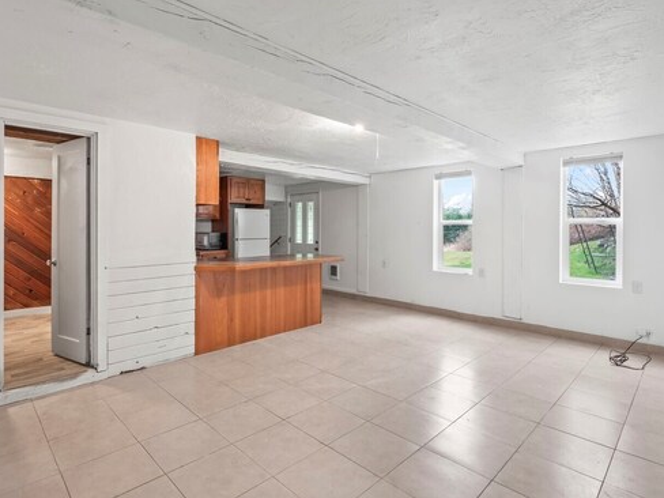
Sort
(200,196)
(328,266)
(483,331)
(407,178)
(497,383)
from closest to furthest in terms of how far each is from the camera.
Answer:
(497,383)
(200,196)
(483,331)
(407,178)
(328,266)

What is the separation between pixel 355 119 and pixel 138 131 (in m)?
2.19

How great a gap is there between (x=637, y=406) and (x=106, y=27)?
4329 mm

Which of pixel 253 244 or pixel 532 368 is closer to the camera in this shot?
pixel 532 368

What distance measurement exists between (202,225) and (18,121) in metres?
3.59

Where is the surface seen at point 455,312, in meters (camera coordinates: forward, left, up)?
(5.87, -1.90, -0.96)

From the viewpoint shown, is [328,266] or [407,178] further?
[328,266]

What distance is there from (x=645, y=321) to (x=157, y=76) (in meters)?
5.41

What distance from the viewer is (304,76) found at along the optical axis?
213 centimetres

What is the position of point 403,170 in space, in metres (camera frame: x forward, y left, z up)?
(6.44, -1.24, 1.40)

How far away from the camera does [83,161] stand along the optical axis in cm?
335

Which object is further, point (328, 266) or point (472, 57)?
point (328, 266)

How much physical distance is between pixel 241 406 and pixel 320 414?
0.63 metres

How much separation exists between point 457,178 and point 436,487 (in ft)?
15.5

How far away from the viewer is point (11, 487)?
200 centimetres

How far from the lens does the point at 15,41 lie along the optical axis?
1.87 meters

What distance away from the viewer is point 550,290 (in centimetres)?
490

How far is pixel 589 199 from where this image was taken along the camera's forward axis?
4.64m

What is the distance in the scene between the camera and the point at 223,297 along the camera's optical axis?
169 inches

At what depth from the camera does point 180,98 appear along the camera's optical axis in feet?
9.17

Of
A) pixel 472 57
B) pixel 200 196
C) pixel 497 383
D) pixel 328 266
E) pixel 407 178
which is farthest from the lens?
pixel 328 266

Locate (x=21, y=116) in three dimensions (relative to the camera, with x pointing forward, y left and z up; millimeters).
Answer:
(2816, 2533, 1084)

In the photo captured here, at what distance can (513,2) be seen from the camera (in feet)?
5.19
